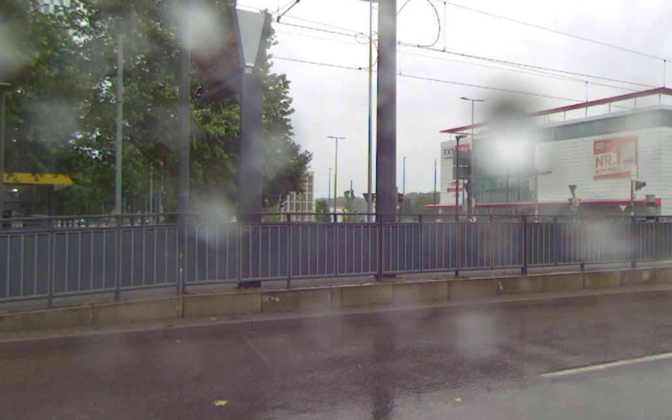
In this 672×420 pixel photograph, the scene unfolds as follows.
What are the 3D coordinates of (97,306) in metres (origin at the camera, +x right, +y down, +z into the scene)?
(-2.67, 1.04, 7.36)

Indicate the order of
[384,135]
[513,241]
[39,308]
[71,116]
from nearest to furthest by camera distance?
[39,308], [384,135], [513,241], [71,116]

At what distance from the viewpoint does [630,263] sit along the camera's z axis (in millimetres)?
11850

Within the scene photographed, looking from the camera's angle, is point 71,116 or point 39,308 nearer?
point 39,308

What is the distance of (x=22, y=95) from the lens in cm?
3129

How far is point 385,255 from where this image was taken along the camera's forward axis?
30.6ft

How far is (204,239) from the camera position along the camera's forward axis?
8.06m

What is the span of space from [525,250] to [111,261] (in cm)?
656

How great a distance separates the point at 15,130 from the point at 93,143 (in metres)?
4.13

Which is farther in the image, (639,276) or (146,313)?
(639,276)

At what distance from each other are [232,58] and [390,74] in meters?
2.43

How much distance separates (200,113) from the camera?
37.2 meters

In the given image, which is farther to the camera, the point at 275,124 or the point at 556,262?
the point at 275,124

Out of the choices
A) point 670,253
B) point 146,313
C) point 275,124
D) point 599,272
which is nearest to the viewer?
point 146,313

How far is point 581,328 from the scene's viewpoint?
1112 cm

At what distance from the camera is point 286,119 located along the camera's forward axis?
131 feet

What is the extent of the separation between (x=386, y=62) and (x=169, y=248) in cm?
428

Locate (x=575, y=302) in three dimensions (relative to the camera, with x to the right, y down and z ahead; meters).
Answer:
(3.76, 1.40, 9.86)

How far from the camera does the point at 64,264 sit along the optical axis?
24.1ft

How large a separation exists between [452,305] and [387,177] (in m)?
2.08

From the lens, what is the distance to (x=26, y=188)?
52.9 meters

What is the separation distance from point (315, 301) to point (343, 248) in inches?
33.5

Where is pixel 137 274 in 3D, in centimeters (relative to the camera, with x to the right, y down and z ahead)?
(-231, 73, 768)
